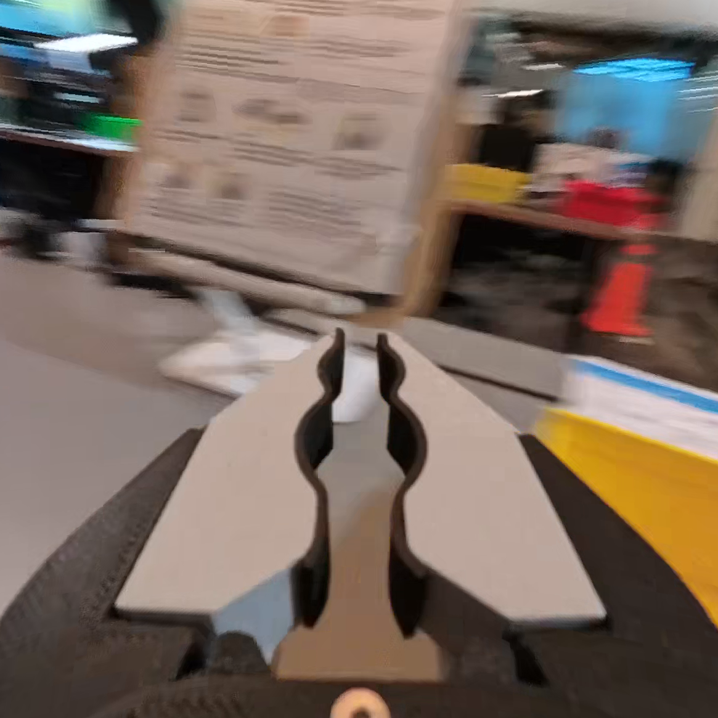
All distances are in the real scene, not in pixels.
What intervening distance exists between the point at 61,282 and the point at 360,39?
0.578 meters

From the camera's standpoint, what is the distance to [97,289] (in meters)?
0.769

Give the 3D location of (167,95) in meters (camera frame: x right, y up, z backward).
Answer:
(-0.191, 0.263, -0.511)

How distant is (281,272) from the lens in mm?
465

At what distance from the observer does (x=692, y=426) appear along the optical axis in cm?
61.1

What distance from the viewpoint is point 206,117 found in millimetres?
497

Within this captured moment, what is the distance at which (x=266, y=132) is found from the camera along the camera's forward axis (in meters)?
0.479

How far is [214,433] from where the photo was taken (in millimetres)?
94

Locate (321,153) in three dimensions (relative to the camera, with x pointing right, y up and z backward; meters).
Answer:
(-0.034, 0.187, -0.463)

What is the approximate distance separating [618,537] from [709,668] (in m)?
0.019

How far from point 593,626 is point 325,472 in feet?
1.309

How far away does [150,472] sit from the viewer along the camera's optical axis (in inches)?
3.32

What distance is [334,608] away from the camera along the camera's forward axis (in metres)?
0.325

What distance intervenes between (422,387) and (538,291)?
3873 mm

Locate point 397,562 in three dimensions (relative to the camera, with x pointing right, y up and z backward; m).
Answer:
(0.006, -0.030, -0.073)

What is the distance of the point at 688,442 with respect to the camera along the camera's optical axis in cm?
57.7
